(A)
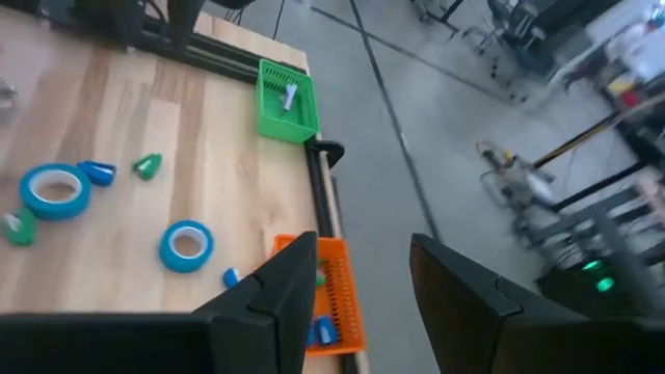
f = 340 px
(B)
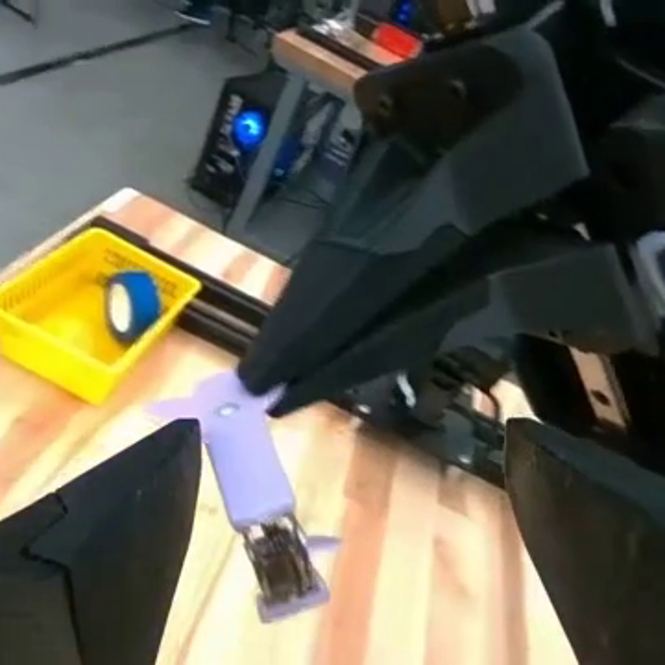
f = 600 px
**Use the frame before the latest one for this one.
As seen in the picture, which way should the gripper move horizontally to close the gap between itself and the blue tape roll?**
Left

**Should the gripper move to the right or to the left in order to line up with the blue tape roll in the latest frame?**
Left

